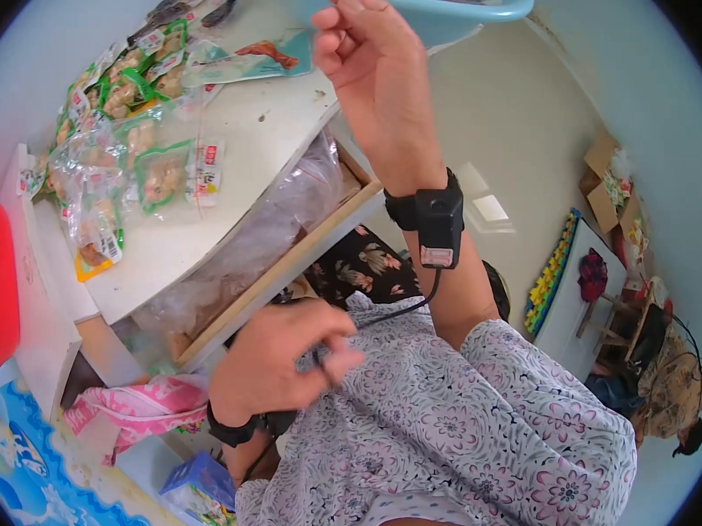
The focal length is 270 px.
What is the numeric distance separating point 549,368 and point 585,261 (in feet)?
3.496

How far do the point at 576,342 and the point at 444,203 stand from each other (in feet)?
3.956

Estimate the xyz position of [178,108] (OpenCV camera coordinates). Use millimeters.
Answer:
(-209, -192, 241)

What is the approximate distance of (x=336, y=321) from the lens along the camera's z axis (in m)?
0.201

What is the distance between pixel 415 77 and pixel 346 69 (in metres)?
0.067

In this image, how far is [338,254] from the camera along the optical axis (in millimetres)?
424

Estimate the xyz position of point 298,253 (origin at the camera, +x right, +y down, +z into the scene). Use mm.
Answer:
(-67, -12, 339)

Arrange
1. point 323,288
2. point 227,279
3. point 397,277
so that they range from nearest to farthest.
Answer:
1. point 227,279
2. point 397,277
3. point 323,288

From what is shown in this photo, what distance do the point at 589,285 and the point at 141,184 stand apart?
1398 mm

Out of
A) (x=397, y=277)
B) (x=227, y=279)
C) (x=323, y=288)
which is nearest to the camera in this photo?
(x=227, y=279)

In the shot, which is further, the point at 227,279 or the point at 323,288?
the point at 323,288

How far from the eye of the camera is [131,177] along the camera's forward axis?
24.9 cm

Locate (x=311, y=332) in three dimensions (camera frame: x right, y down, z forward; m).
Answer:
(-0.029, 0.052, 0.194)

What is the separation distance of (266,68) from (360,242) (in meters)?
0.290

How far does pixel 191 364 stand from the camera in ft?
1.079

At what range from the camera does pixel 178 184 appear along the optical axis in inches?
9.52

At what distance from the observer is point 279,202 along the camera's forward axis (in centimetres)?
36.3

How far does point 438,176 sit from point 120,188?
374 millimetres

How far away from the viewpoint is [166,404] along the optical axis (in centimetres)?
26.1

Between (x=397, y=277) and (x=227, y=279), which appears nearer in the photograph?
(x=227, y=279)

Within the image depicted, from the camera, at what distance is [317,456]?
0.216m

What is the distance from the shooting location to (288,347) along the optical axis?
0.618ft
